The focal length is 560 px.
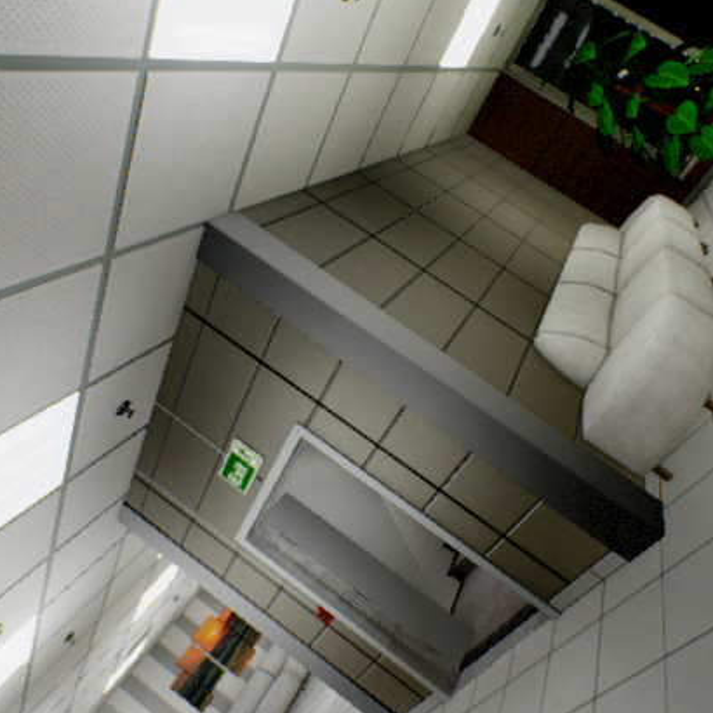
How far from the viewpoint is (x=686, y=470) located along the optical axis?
329cm

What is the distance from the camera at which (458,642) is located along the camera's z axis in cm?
484

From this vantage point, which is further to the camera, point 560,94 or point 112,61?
point 560,94

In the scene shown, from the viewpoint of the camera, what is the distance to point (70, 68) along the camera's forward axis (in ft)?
6.82

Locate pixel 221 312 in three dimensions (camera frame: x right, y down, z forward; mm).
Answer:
(-915, -308, 3852)

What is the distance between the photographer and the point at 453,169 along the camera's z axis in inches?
266

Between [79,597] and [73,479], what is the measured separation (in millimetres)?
2568

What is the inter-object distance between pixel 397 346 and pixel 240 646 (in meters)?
12.6

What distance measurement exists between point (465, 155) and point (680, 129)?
2.61 m

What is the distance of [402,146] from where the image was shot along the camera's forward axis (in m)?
6.09

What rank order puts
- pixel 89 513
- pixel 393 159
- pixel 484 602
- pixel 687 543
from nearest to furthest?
pixel 687 543 < pixel 89 513 < pixel 484 602 < pixel 393 159

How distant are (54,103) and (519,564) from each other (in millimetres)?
3552

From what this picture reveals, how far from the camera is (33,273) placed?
256 centimetres

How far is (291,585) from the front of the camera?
191 inches

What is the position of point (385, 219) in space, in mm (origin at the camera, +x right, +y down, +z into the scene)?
(257, -1183, 4769)

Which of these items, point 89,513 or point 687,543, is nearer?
point 687,543

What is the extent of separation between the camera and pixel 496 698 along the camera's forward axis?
3.76m

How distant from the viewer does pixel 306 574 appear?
476 centimetres

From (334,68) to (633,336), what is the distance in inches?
107

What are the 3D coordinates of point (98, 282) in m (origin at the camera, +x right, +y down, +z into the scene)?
(-1.36, -0.39, 2.99)

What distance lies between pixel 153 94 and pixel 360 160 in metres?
3.03

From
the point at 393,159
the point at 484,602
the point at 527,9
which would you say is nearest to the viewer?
the point at 484,602

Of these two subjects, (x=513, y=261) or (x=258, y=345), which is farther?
(x=513, y=261)
